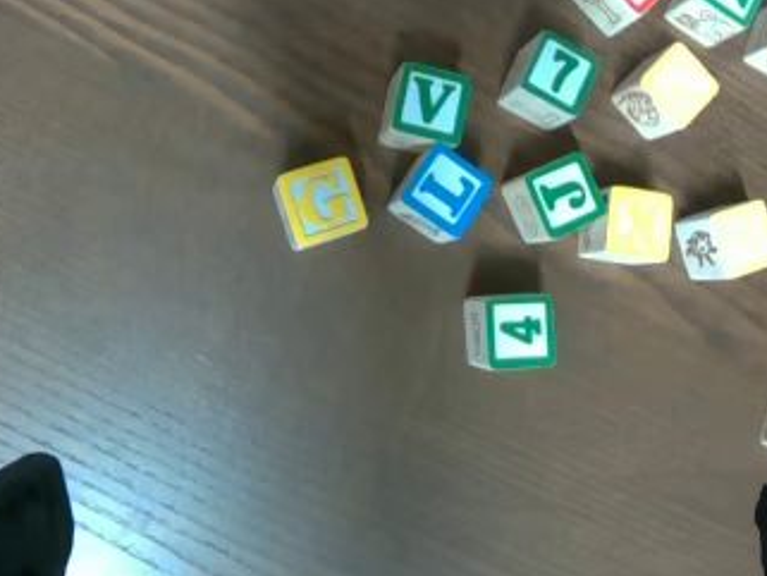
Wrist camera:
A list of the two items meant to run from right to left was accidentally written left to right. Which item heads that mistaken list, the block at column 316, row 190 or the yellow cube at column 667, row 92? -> the block
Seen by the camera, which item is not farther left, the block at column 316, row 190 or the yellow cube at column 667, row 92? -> the yellow cube
